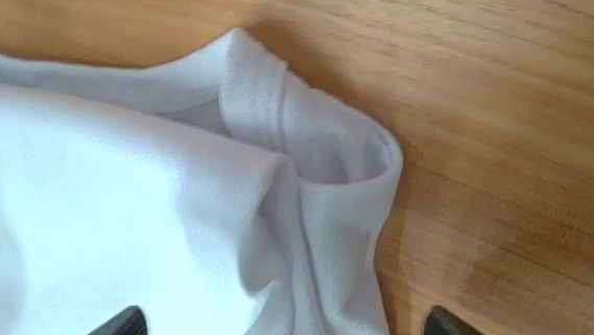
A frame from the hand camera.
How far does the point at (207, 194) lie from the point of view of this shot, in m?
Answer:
~0.147 m
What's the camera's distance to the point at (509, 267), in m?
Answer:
~0.144 m
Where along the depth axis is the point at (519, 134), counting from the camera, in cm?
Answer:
~13.2 cm
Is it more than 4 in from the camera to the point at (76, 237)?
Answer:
yes
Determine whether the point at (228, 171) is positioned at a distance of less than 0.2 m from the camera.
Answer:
yes
